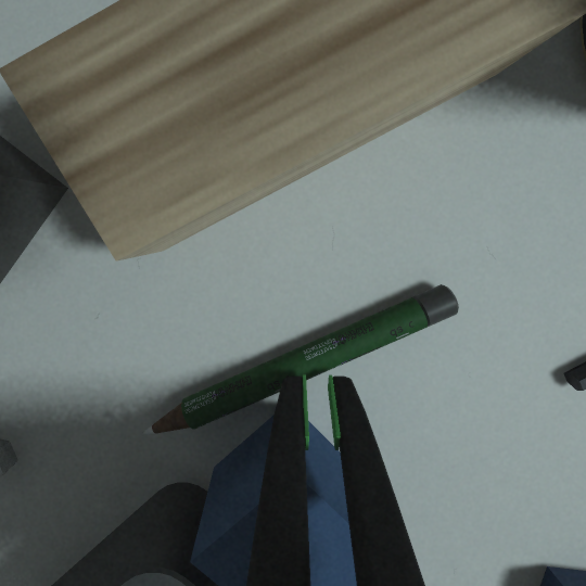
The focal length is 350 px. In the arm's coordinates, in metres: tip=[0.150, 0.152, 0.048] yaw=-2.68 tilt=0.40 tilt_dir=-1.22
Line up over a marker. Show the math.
Marker: pixel (310, 359)
Spot straight below the gripper: (315, 375)
Offset right in the image ≈ -0.002 m
Offset up in the image ≈ 0.007 m
Image right, in the arm's axes = (cos(yaw), sin(yaw)) = (cos(-2.68), sin(-2.68)) = (-0.895, -0.445)
Image up, in the arm's axes = (-sin(yaw), cos(yaw)) = (0.445, -0.895)
Move = offset right × image right + offset up × image up = -0.002 × (-0.895, -0.445) + 0.007 × (0.445, -0.895) = (0.005, -0.005) m
Target = tip + move = (0.150, 0.152) + (0.005, -0.005) = (0.155, 0.147) m
Length of the move = √(0.005² + (-0.005)²) = 0.007 m
Lined up before the move (within 0.02 m)? 0.007 < 0.02, so yes
